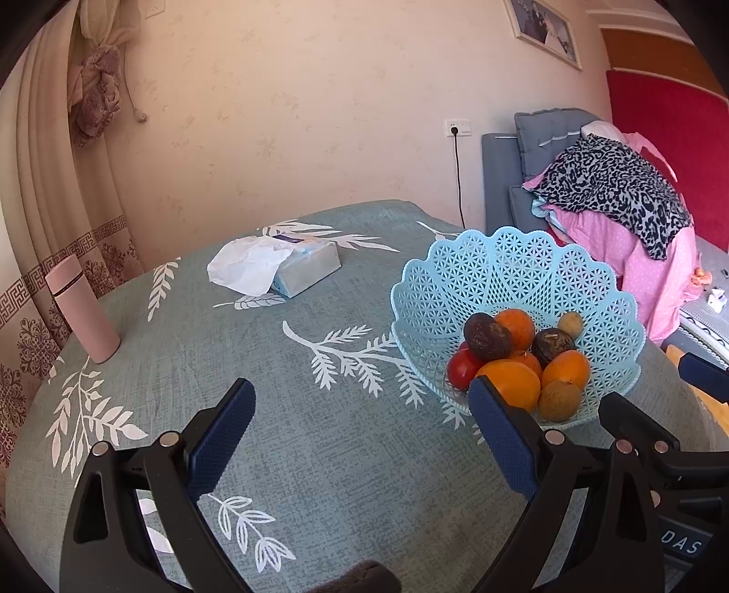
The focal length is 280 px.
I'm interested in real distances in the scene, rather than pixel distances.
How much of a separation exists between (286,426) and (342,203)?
1.062 m

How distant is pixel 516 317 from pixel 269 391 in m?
0.213

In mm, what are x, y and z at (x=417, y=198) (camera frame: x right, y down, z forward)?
(263, -487, 1254)

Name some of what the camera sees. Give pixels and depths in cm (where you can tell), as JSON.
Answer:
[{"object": "light blue lattice basket", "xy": [515, 274], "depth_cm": 26.2}, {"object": "grey-green leaf cloth", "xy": [319, 411], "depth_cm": 20.4}, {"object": "pink flask", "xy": [82, 315]}, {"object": "tissue box", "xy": [292, 269], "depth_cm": 32.7}, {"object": "red fruit", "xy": [463, 368], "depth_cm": 17.7}]

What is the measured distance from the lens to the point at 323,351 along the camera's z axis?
0.843ft

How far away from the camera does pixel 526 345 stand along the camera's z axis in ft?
0.623

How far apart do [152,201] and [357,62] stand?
99.7 centimetres

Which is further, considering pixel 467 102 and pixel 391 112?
pixel 467 102

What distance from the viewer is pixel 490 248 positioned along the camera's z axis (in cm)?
26.9

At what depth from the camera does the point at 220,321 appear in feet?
1.041

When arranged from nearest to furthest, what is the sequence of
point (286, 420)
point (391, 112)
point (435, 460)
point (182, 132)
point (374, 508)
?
point (374, 508), point (435, 460), point (286, 420), point (182, 132), point (391, 112)

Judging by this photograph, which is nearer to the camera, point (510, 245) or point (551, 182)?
point (510, 245)

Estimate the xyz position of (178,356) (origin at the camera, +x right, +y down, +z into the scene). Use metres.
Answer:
(-0.213, 0.064, 0.273)

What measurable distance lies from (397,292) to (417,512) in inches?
6.41

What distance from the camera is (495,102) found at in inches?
45.68

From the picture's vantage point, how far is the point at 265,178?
96.0 cm

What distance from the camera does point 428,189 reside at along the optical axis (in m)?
1.255

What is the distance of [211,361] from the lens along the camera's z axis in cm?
26.3
